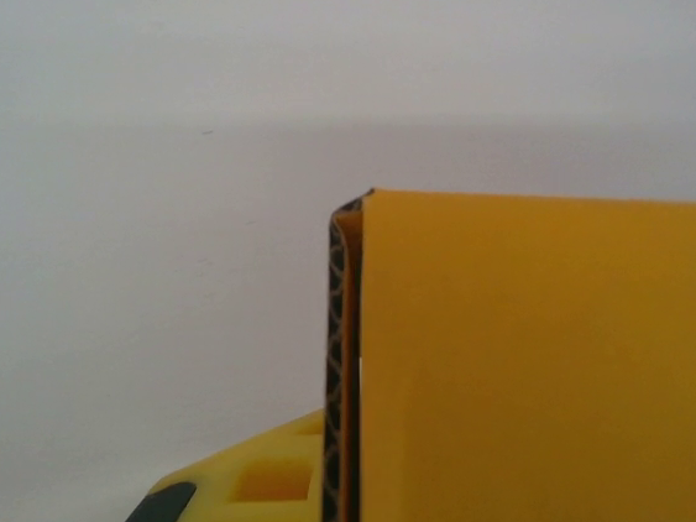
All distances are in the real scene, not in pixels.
Operator: How much distance lies between the spot at pixel (x=288, y=156) and the spot at pixel (x=320, y=356), point to point? Round it.
Robot: 0.10 m
Operator: Guess how far the spot at pixel (x=288, y=156) is from the lens. Round it.
Robot: 0.24 m
Operator: Need depth of the spot at pixel (x=280, y=74) from the camera. Round it.
Robot: 0.26 m
